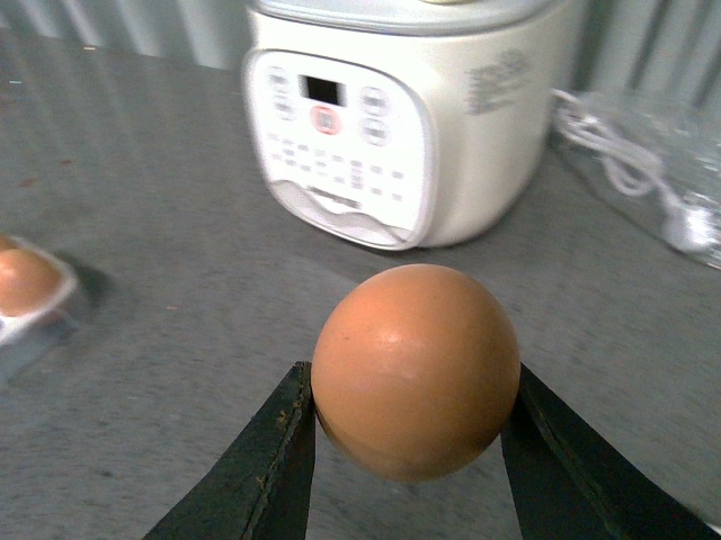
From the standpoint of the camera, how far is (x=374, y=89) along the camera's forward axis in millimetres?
247

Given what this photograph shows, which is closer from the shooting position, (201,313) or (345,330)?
(345,330)

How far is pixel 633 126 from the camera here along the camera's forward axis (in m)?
0.398

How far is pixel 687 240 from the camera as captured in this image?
0.328 m

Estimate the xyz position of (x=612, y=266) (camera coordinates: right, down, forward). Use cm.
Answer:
(18.8, -0.7, 33.4)

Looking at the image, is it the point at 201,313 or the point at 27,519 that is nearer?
the point at 27,519

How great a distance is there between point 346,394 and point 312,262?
0.922 ft

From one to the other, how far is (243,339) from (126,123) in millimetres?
421

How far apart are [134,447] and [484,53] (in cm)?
29.1

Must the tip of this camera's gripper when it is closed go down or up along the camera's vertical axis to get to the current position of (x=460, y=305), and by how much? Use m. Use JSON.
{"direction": "up", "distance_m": 0.017}

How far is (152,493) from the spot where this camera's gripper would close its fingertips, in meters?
0.200

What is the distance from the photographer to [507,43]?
240mm

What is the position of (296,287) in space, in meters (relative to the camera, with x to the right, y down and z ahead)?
(-0.048, 0.009, 0.337)

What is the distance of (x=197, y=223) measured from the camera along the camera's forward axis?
40.4cm

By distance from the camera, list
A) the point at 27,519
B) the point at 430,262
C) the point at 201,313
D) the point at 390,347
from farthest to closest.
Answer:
the point at 430,262 → the point at 201,313 → the point at 27,519 → the point at 390,347

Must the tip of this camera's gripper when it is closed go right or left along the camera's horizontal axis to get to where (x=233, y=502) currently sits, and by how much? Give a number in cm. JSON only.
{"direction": "left", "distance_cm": 2.5}

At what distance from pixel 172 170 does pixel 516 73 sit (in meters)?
0.363

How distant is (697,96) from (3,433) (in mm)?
590

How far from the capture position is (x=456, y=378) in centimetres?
7.5

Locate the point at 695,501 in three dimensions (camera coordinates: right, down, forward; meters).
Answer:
(0.162, 0.109, 0.215)

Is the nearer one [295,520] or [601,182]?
[295,520]

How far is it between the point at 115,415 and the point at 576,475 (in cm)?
27.6

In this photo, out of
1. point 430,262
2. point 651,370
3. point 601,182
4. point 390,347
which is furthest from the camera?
point 601,182

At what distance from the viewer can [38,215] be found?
433 mm

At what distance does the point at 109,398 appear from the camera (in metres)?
0.277

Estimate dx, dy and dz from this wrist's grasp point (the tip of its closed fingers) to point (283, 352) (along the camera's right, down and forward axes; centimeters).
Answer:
(-5.9, 2.8, 19.3)

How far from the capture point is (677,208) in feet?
1.123
